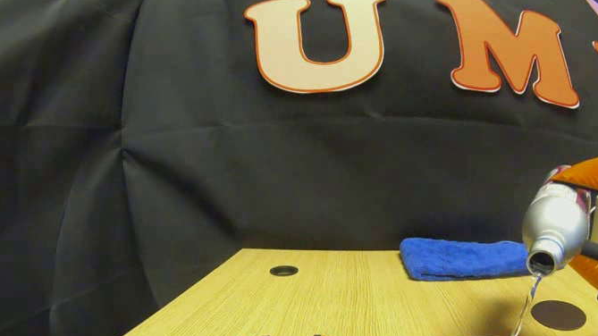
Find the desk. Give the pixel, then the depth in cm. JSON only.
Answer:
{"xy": [339, 299], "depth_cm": 39.5}

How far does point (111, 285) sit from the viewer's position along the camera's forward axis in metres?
0.501

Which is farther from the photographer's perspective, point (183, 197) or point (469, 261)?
point (183, 197)

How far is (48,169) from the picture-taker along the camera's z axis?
38.7 centimetres

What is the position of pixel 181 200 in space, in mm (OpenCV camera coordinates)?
(-282, 81, 644)

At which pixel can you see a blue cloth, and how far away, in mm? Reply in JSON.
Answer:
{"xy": [465, 258], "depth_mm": 471}

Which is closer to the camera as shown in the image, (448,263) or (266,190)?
(448,263)

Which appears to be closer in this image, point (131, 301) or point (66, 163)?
point (66, 163)

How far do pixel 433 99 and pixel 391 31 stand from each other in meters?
0.196

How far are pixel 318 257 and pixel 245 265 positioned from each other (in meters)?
0.168

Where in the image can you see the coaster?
[559,315]

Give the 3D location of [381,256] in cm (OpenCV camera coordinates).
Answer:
(19.1, 22.3, 60.3)

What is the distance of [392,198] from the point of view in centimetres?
59.7

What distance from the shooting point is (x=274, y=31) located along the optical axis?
60.3 cm

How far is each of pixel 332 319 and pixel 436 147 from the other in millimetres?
440

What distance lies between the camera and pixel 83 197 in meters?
0.473

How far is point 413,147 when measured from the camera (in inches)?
22.49

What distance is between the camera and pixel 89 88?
48.9 centimetres

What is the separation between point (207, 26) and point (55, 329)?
834mm

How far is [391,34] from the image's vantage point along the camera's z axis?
0.551 meters
